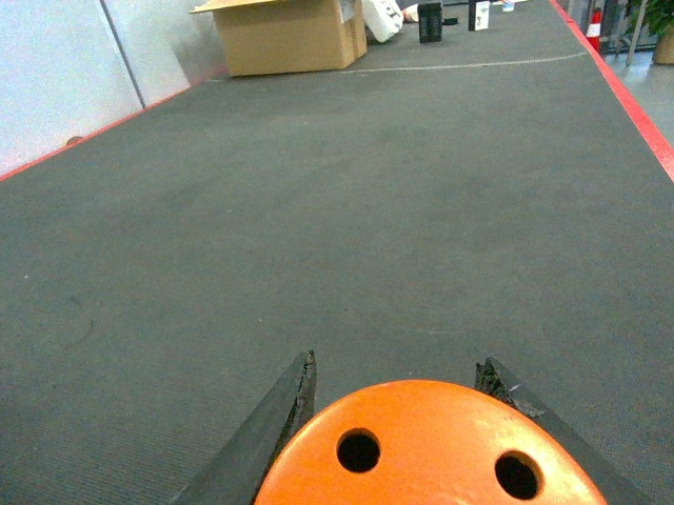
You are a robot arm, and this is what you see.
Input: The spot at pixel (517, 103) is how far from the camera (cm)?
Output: Roughly 91.2 cm.
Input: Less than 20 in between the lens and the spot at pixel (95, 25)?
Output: no
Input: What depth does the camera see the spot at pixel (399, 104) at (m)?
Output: Maybe 1.004 m.
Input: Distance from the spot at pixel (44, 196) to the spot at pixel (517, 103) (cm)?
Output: They're about 100.0 cm apart.
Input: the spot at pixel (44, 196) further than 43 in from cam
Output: no
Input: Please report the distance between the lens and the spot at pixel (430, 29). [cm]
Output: I'd say 159.3 cm.
